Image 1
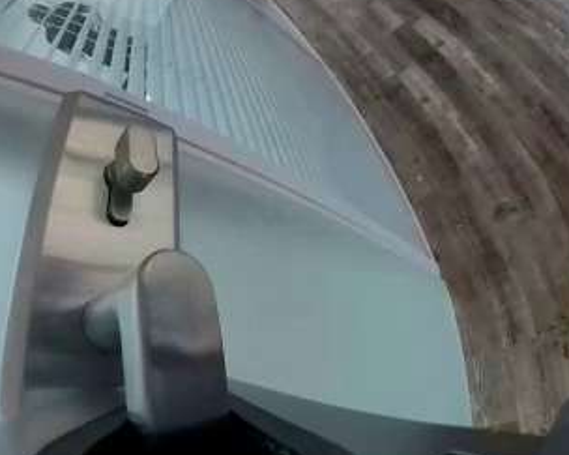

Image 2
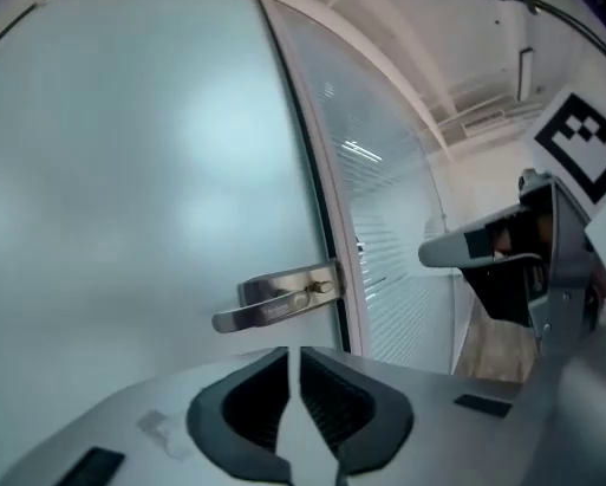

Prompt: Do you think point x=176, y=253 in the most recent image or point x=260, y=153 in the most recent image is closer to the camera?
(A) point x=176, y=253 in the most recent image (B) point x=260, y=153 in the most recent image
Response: A

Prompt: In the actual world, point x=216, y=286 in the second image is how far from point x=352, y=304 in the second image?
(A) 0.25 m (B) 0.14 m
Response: A

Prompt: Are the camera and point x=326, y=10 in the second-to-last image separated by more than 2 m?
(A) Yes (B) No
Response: B

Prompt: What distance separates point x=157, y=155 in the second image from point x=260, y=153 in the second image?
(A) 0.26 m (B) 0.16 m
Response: B

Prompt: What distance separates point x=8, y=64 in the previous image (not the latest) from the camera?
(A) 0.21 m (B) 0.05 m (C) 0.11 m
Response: C

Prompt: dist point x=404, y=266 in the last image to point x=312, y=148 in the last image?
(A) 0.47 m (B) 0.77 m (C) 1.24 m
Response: A

